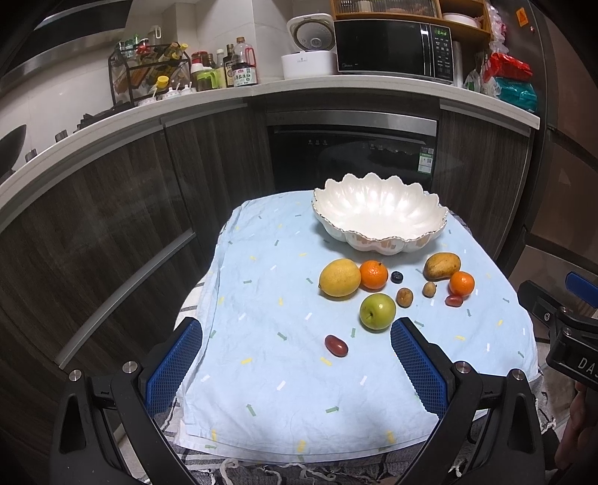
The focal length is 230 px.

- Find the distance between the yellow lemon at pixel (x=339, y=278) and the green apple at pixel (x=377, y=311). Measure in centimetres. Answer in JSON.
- {"result_cm": 7.4}
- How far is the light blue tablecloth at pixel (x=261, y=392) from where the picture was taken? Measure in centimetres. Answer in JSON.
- {"result_cm": 22.9}
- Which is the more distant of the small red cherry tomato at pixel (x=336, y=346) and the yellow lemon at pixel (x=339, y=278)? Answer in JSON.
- {"result": "yellow lemon"}
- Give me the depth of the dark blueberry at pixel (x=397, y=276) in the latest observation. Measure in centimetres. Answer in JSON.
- {"result_cm": 34.9}
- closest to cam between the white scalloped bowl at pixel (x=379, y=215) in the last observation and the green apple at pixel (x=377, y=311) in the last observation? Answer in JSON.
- {"result": "green apple"}
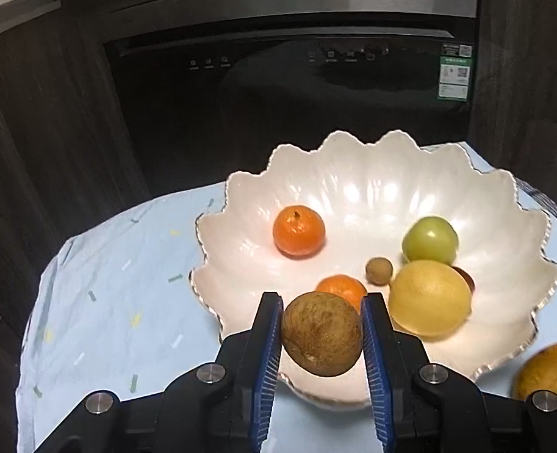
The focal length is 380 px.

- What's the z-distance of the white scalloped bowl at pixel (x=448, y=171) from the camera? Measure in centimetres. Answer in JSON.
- {"result_cm": 34.3}
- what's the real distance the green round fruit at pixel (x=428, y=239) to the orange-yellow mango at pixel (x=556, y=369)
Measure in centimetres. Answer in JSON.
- {"result_cm": 14.4}
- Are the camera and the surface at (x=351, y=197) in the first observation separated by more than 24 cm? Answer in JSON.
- {"result": true}
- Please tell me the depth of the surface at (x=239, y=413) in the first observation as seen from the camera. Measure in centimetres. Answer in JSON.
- {"result_cm": 20.8}
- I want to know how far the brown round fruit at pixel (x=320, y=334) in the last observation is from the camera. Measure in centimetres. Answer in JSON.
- {"result_cm": 10.6}
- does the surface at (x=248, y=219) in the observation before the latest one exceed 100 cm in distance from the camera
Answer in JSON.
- {"result": false}
